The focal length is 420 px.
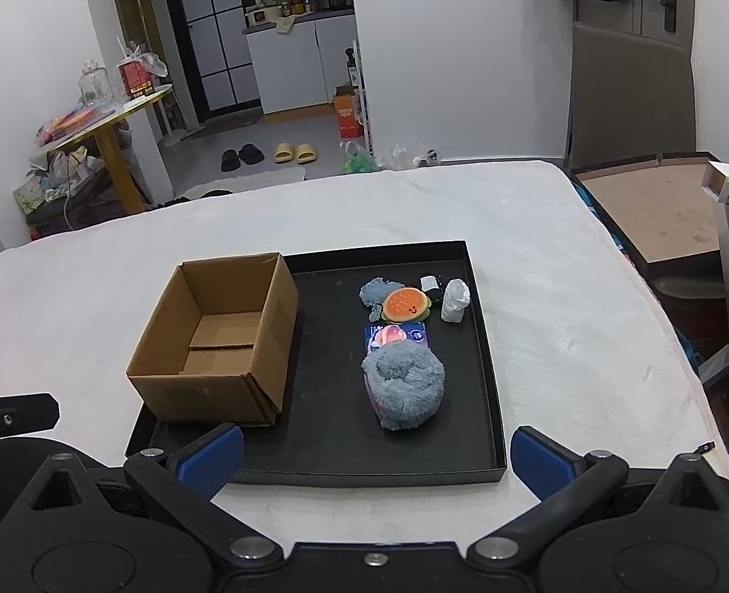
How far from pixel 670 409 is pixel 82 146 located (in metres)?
2.08

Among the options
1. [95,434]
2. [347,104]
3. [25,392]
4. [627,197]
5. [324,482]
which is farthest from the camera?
[347,104]

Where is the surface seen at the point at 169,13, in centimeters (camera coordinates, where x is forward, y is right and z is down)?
(243.8, -151.3, -223.4)

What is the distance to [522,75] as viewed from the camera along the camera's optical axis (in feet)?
4.79

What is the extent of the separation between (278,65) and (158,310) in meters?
2.55

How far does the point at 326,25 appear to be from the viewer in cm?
226.4

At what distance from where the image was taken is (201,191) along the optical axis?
1.97m

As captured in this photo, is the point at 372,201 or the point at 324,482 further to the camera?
the point at 372,201

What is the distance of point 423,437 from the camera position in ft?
1.30

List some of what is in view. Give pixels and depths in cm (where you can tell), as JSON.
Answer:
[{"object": "large blue fluffy toy", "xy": [405, 386], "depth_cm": 38.1}, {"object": "flat blue packet", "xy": [396, 336]}, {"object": "orange burger toy", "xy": [408, 304], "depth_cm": 49.8}]

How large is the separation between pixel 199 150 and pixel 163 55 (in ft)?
3.50

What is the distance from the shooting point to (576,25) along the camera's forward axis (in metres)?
0.68

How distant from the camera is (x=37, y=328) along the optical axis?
2.143 ft

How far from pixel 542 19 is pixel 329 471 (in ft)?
5.65

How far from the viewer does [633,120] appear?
0.76 m

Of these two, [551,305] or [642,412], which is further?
[551,305]

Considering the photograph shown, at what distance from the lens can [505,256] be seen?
1.958 feet

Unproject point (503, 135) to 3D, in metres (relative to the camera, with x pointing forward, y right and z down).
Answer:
(1.652, 0.597, -0.704)
